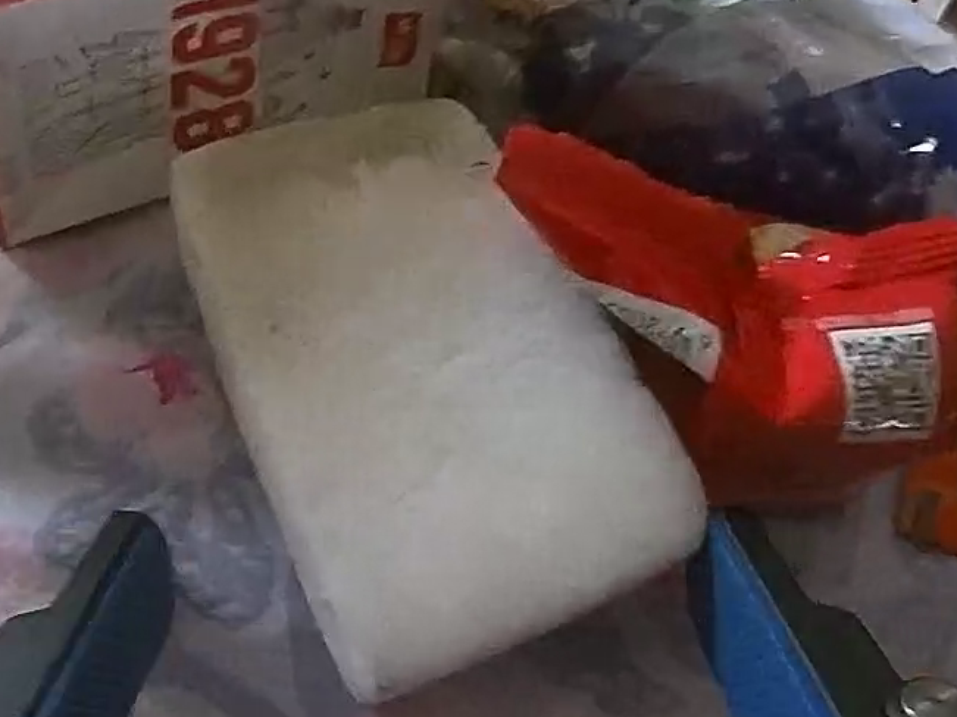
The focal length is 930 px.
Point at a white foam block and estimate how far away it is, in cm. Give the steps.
Pixel: (432, 385)
Endpoints: (245, 443), (594, 305)
Apparent span = √((594 − 245)² + (443 − 305)²) = 375 px
True span ≈ 5.7 cm
Depth = focal length × true span / apparent span = 930 × 5.7 / 375 = 14.1 cm
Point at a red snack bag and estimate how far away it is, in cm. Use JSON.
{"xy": [771, 341], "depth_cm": 13.2}
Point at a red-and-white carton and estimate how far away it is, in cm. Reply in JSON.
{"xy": [183, 47], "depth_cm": 15.6}
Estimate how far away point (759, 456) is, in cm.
13.9
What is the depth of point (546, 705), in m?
0.141
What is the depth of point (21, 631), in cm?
8.8
